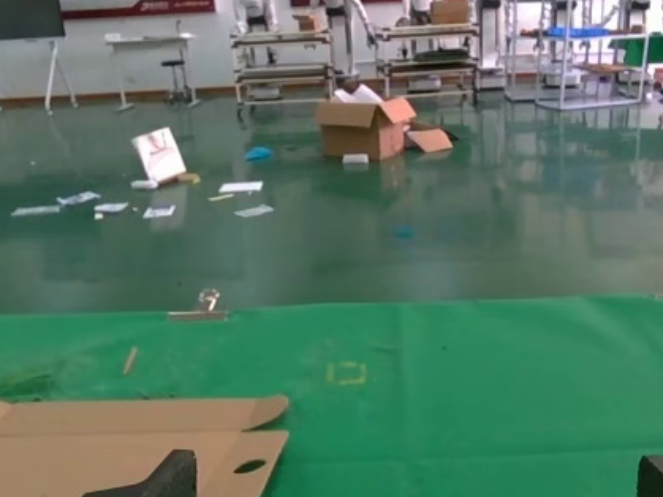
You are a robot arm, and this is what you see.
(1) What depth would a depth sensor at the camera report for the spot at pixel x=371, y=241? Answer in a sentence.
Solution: From where the picture was taken, the spot at pixel x=371, y=241 is about 10.5 feet away.
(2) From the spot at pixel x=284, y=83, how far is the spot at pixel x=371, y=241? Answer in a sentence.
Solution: The real-world distance between the spot at pixel x=284, y=83 and the spot at pixel x=371, y=241 is approximately 12.8 feet.
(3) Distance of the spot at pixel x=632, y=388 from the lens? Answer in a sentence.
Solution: The spot at pixel x=632, y=388 lies at roughly 1.9 feet from the camera.
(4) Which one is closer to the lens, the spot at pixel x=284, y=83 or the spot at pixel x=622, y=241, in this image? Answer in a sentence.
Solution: Of the spot at pixel x=622, y=241 and the spot at pixel x=284, y=83, the one nearer the lens is the spot at pixel x=622, y=241.
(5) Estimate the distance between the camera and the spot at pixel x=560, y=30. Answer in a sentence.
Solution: The camera sees the spot at pixel x=560, y=30 at a depth of 19.9 feet.
